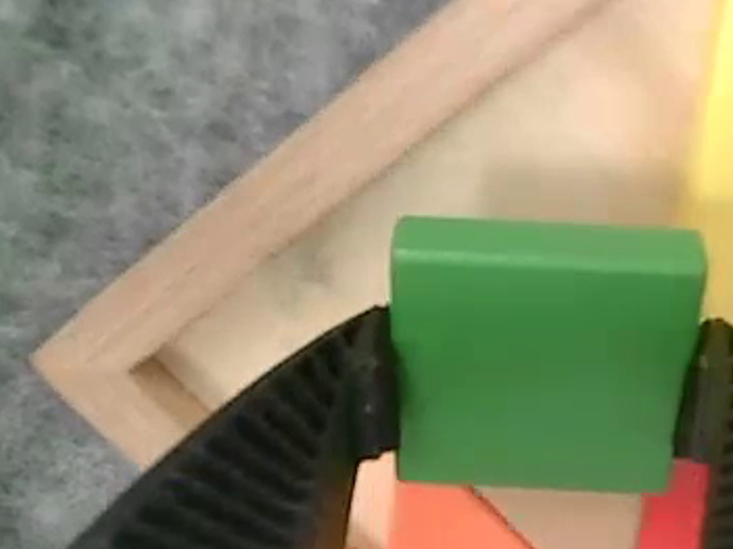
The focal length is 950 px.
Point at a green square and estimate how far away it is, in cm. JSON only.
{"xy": [546, 337], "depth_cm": 11.7}
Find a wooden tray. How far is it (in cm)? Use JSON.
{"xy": [541, 101], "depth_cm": 13.3}
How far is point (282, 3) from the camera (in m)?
0.130
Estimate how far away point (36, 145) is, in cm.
13.6
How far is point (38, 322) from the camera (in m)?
0.145
